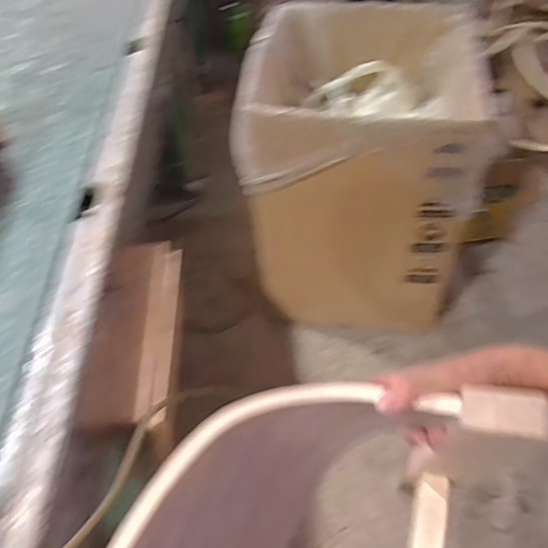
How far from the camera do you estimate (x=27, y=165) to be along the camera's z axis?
1.073 meters

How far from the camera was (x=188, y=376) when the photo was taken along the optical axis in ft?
5.083

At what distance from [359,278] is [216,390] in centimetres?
54.1

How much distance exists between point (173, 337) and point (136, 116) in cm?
56.1

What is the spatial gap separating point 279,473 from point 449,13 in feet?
3.992

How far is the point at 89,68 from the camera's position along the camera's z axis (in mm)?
1351

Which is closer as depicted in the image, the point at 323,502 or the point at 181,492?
the point at 181,492

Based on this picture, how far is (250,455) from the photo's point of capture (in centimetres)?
41.4

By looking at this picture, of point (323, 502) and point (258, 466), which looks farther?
point (323, 502)

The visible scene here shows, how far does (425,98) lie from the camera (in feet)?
4.403

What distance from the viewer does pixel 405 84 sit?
1362mm

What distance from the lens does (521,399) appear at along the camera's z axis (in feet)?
1.171

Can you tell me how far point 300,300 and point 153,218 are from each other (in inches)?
24.73

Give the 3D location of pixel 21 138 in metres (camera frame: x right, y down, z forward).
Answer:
(-0.578, -0.314, 1.150)

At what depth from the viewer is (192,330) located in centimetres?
154.8

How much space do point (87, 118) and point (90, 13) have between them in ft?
2.290

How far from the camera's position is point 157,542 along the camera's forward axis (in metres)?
0.383

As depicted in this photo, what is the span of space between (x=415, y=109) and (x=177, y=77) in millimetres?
972

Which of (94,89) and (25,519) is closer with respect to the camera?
(25,519)

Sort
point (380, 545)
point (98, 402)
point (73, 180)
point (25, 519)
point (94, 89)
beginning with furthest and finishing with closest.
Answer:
point (94, 89)
point (380, 545)
point (73, 180)
point (98, 402)
point (25, 519)

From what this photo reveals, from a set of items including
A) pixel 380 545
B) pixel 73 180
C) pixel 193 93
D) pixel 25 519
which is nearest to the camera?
pixel 25 519

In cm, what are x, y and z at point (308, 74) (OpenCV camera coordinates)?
(10.5, -60.5, 145.4)

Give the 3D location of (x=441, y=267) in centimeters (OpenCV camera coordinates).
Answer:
(45.4, -2.0, 131.4)
